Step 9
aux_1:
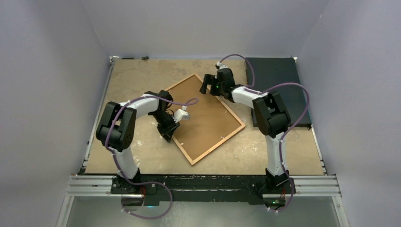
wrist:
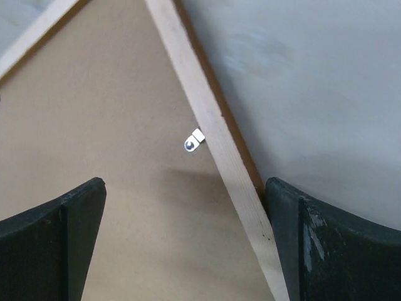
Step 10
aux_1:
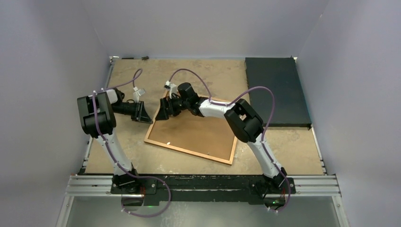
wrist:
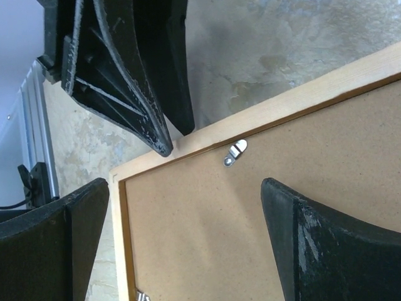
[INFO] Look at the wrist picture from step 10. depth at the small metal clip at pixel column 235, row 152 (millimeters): 190
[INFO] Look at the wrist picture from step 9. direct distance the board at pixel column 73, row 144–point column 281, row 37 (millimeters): 168
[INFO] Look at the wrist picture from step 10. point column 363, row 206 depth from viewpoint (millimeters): 143
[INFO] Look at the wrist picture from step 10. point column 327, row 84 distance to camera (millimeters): 148
